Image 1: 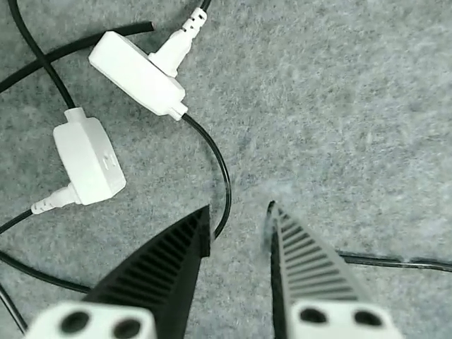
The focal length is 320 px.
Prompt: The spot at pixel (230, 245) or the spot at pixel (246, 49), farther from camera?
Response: The spot at pixel (230, 245) is further.

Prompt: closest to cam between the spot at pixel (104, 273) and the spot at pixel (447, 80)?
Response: The spot at pixel (447, 80) is closer.

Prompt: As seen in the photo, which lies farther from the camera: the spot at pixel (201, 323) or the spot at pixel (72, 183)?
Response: The spot at pixel (201, 323), it's more distant.

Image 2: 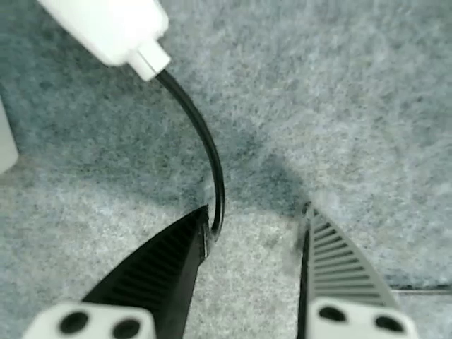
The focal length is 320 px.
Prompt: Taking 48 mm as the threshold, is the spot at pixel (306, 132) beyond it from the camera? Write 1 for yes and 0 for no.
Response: 1

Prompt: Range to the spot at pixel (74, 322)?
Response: The depth is 73 mm.

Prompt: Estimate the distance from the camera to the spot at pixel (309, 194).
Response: The camera is 119 mm from the spot at pixel (309, 194).

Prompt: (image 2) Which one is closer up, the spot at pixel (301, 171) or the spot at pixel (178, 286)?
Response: The spot at pixel (178, 286) is in front.

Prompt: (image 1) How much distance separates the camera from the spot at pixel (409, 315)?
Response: 217 mm, roughly.

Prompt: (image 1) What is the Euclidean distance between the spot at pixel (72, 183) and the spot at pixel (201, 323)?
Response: The distance is about 136 mm.

